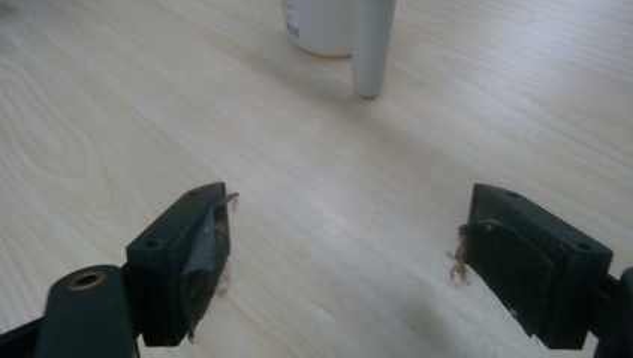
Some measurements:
point column 558, row 156 camera depth: 0.16 m
point column 490, row 273 observed depth: 0.08 m
Euclidean distance point column 298, row 83 to point column 558, row 156: 0.14 m
farther object (point column 298, row 83 | point column 253, row 253): point column 298, row 83
point column 543, row 152 to point column 328, row 77 straight line: 0.12 m
point column 490, row 273 → point column 253, row 253 length: 0.10 m
distance from camera to point column 464, row 44: 0.20 m
